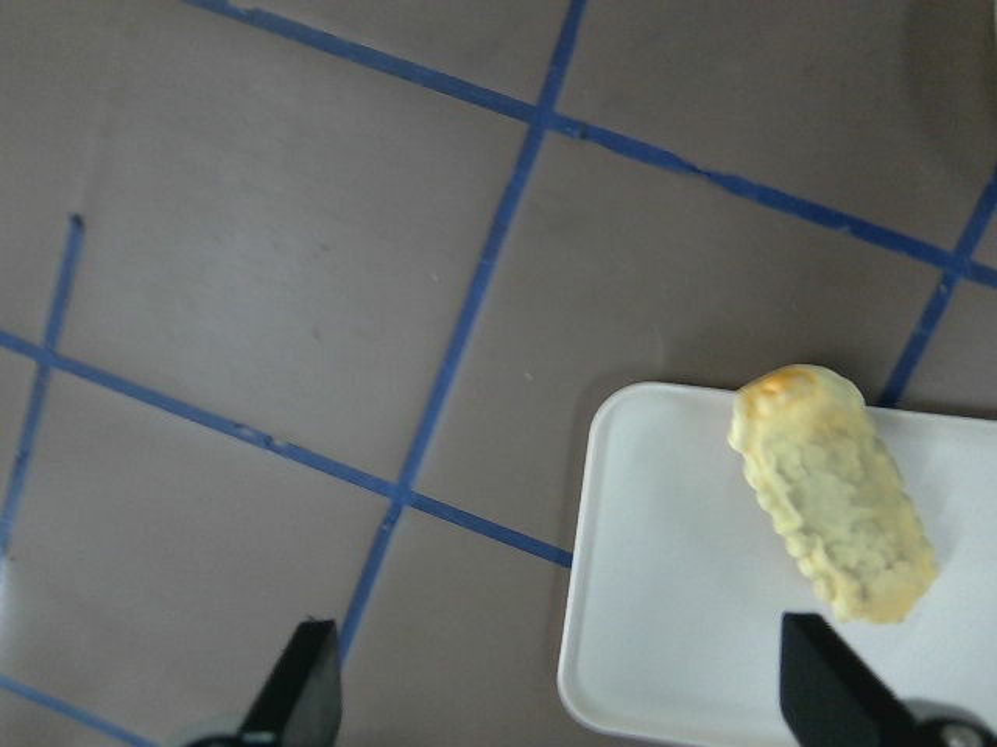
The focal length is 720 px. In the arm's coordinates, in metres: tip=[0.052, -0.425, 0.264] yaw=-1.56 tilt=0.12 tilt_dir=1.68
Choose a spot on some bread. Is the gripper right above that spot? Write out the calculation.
Bread: pixel (821, 473)
Spot straight below the gripper: (578, 415)
Gap right in the picture ≈ 0.122 m
Gap up in the picture ≈ -0.021 m
Picture right, in the arm's axes = (cos(yaw), sin(yaw)) = (cos(-1.56), sin(-1.56)) = (0.011, -1.000)
Picture up, in the arm's axes = (-sin(yaw), cos(yaw)) = (1.000, 0.011)
Move = gap right × picture right + gap up × picture up = 0.122 × (0.011, -1.000) + (-0.021) × (1.000, 0.011) = (-0.020, -0.122) m
New position = tip + move = (0.052, -0.425) + (-0.020, -0.122) = (0.032, -0.547) m
Length of the move = √((-0.020)² + (-0.122)²) = 0.124 m
Lined up (within 0.02 m)? 0.124 ≥ 0.02, so no
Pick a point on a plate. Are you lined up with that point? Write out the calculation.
Plate: pixel (687, 579)
Spot straight below the gripper: (578, 415)
Gap right in the picture ≈ 0.063 m
Gap up in the picture ≈ -0.100 m
Picture right, in the arm's axes = (cos(yaw), sin(yaw)) = (cos(-1.56), sin(-1.56)) = (0.011, -1.000)
Picture up, in the arm's axes = (-sin(yaw), cos(yaw)) = (1.000, 0.011)
Move = gap right × picture right + gap up × picture up = 0.063 × (0.011, -1.000) + (-0.100) × (1.000, 0.011) = (-0.099, -0.064) m
New position = tip + move = (0.052, -0.425) + (-0.099, -0.064) = (-0.047, -0.489) m
Length of the move = √((-0.099)² + (-0.064)²) = 0.118 m
Lined up (within 0.02 m)? 0.118 ≥ 0.02, so no
